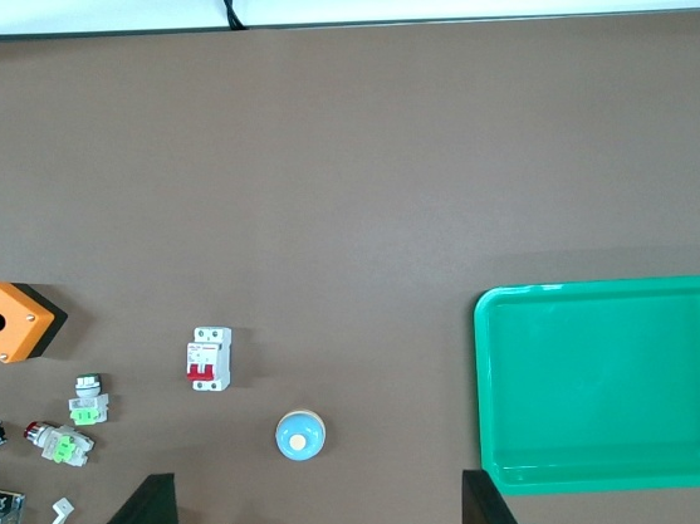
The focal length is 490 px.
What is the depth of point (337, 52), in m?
0.635
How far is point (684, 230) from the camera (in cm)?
62.8
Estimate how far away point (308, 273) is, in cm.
64.0
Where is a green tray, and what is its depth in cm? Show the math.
Position in the image: (612, 380)
Edge pixels: (606, 281), (616, 487)
Size in the image = √((616 − 606)² + (487 − 281)²) = 206 px
Real size ≈ 26.1 cm
Depth = focal length × real size / size in the image = 490 × 26.1 / 206 = 62.1 cm
